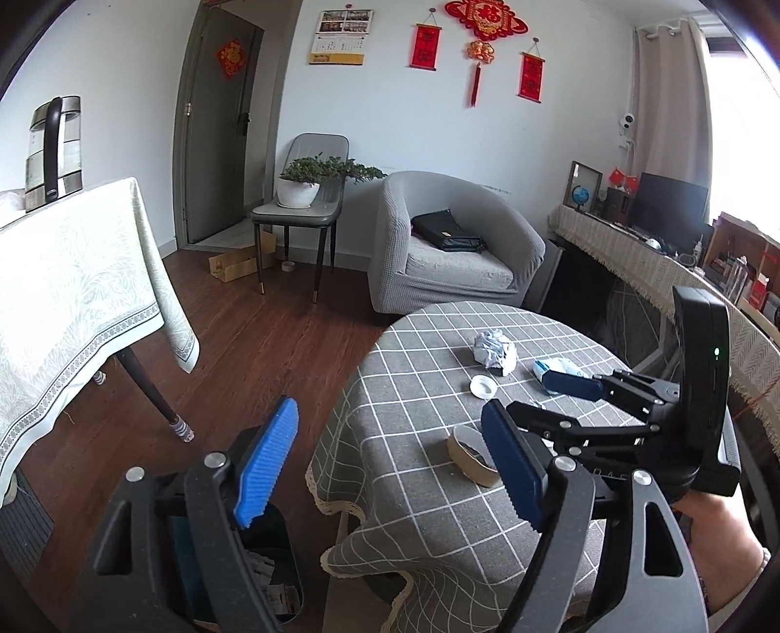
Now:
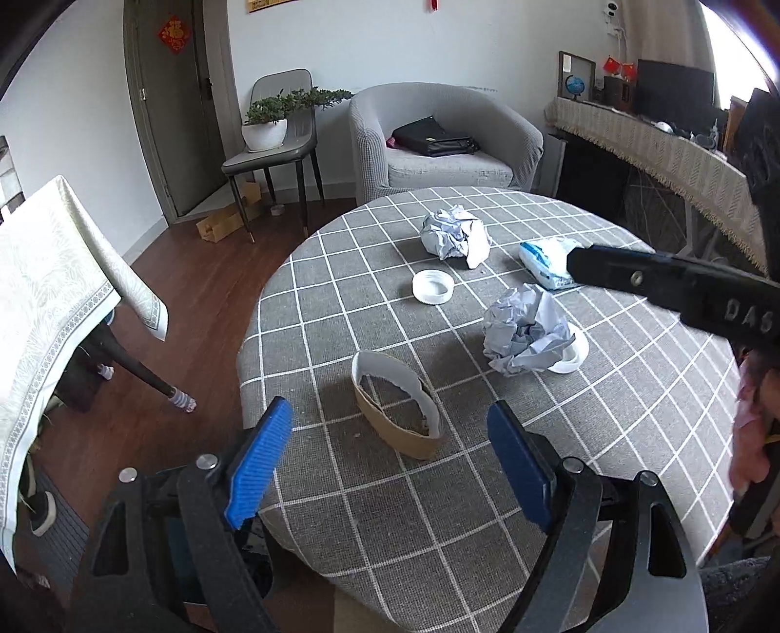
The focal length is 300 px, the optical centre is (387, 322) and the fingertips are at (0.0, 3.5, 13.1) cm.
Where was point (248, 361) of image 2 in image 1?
[367, 423]
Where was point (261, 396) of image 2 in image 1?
[385, 449]
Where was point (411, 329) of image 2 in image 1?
[472, 413]
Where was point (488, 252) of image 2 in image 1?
[514, 366]
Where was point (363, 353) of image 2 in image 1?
[453, 426]
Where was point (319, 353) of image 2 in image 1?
[418, 423]
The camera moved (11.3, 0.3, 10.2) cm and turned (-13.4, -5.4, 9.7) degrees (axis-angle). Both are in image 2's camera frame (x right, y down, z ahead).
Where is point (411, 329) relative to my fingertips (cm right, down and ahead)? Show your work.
In image 1: (472, 413)
Lens distortion: too large to triangulate
Estimated depth ≈ 20.3 cm
Right of the camera = (x - centre x) × depth / focal length = (411 - 387) × 20.3 / 300 = 1.6 cm
Down from the camera = (y - centre y) × depth / focal length = (329 - 322) × 20.3 / 300 = 0.5 cm
From the fingertips = (right, down, depth) - fingertips = (1.6, 0.5, 20.3) - (0.0, 3.5, 13.1) = (1.6, -3.0, 7.2) cm
Between the fingers? no
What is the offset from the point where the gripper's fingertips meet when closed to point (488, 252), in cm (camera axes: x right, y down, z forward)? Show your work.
In image 1: (514, 366)
Lens distortion: too large to triangulate
Estimated depth ≈ 25.0 cm
Right of the camera ≈ 8.9 cm
Down from the camera ≈ -6.2 cm
From the fingertips = (right, down, depth) - fingertips = (8.9, -6.2, 25.0) - (0.0, 3.5, 13.1) = (8.9, -9.7, 11.9) cm
Between the fingers? no
